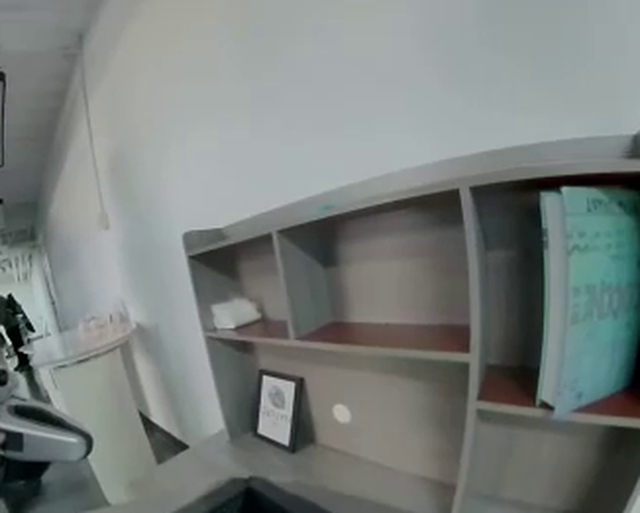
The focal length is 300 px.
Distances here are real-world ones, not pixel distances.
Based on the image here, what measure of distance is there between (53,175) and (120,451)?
2.668 metres

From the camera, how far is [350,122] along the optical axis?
0.574m

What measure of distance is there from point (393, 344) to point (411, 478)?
1.179 ft

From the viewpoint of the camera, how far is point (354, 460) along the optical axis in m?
0.611

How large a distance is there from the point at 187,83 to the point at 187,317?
78.3 cm

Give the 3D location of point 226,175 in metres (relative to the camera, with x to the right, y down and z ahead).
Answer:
(-0.240, -0.222, 0.782)

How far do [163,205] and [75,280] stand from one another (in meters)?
1.913

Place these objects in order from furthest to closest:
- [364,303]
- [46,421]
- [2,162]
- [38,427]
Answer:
[2,162] → [364,303] → [46,421] → [38,427]

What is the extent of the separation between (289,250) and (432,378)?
36.2cm

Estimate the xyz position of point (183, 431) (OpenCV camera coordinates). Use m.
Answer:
(-0.657, 0.849, 1.177)

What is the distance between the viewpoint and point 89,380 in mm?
809

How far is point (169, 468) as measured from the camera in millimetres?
578

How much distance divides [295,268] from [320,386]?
0.316m

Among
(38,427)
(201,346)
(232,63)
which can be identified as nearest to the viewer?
(38,427)

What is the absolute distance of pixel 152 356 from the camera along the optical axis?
1250mm

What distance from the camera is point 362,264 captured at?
0.599 meters

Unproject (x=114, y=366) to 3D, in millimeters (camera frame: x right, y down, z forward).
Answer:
(-799, 403, 922)

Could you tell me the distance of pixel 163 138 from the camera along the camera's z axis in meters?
0.946

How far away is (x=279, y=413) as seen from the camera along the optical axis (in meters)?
0.708

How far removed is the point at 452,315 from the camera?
19.99 inches

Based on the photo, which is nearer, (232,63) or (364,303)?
(364,303)

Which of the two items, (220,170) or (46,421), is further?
(220,170)

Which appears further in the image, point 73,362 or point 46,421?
point 73,362
